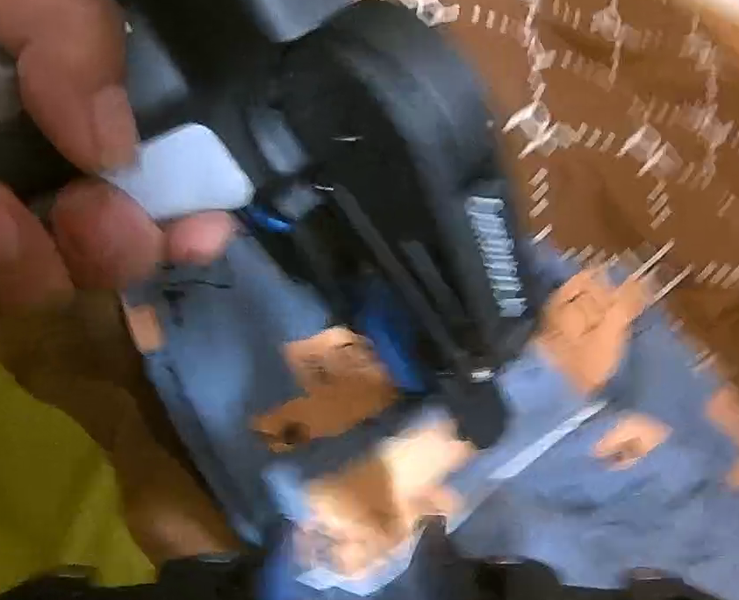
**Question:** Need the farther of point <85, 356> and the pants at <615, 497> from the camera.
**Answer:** It would be the pants at <615, 497>.

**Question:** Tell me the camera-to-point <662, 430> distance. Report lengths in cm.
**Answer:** Approximately 24.3 cm.

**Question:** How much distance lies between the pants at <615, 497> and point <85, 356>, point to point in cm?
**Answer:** 18.8 cm

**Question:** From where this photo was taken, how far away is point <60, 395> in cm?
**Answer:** The depth is 16.8 cm.

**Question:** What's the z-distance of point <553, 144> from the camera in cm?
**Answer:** Approximately 34.8 cm.

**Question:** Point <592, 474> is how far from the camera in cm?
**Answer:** Around 22.3 cm.

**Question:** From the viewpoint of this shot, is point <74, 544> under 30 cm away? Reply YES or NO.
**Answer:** YES

